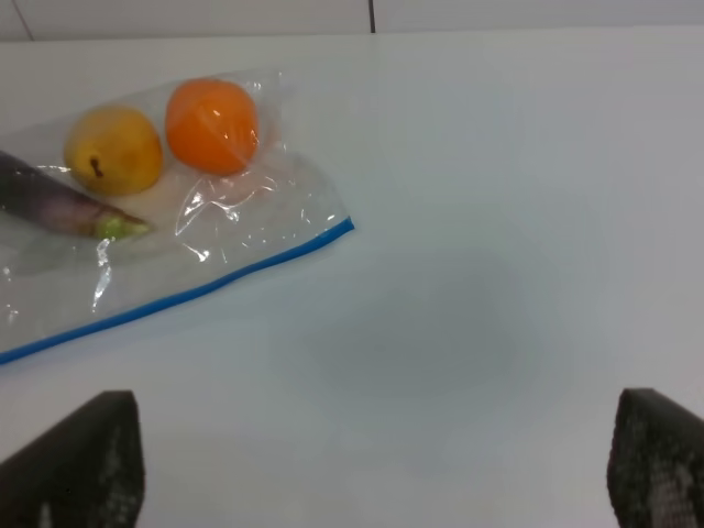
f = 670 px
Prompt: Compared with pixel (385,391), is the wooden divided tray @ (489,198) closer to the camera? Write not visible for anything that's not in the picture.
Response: not visible

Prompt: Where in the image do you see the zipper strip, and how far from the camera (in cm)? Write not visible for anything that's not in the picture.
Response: (188,295), 46.8 centimeters

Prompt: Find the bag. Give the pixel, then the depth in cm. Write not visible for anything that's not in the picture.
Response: (237,215), 51.4 centimeters

